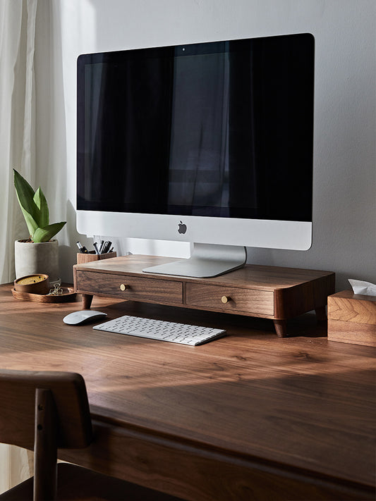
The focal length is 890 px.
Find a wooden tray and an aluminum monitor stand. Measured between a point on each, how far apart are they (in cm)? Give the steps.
Wooden tray: at (47, 297), depth ≈ 209.1 cm
Aluminum monitor stand: at (204, 261), depth ≈ 201.3 cm
Gap across the image ≈ 37.8 cm
Depth gap = 209.1 − 201.3 = 7.8 cm
Total distance = √(gap across the image² + depth gap²) = √(37.8² + 7.8²) = 38.6 cm
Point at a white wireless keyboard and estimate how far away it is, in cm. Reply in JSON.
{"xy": [161, 330], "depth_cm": 180.6}
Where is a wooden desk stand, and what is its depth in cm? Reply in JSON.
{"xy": [213, 291], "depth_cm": 185.7}
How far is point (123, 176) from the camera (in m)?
2.039
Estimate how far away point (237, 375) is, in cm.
157.9
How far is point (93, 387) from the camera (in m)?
1.527
